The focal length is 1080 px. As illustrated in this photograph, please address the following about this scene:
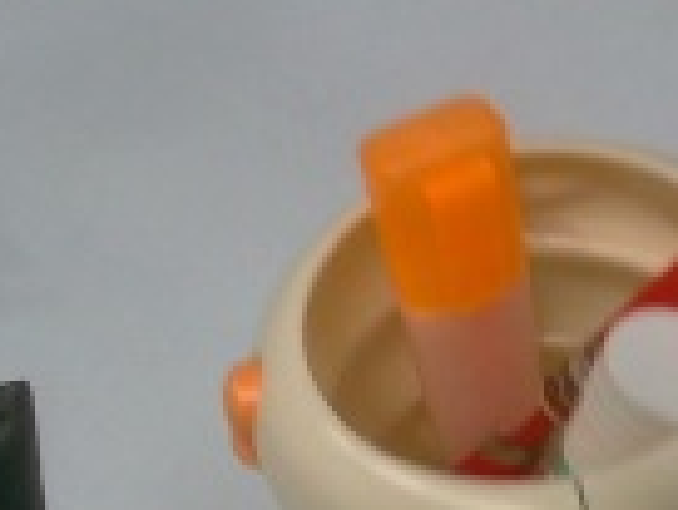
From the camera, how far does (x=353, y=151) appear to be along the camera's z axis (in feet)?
1.252

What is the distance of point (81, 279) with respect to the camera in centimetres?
36.4

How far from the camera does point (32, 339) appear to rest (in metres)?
0.348

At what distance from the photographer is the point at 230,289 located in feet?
1.131

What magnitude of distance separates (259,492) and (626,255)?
0.402 ft

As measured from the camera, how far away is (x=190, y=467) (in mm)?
297

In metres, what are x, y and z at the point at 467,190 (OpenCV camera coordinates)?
(0.023, -0.011, 0.187)

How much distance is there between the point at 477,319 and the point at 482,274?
0.010m

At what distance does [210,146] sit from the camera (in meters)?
0.402

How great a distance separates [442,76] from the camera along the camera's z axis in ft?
1.321

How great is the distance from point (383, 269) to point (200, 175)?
0.618ft

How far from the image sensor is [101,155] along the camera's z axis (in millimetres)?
411

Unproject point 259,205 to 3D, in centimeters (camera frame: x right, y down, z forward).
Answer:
(-2.5, -1.6, 37.2)

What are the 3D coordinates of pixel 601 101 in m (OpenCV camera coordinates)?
(0.092, -0.053, 0.372)

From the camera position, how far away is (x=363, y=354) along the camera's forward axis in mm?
215

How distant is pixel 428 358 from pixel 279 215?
0.527 ft

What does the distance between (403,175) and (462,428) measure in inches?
2.43
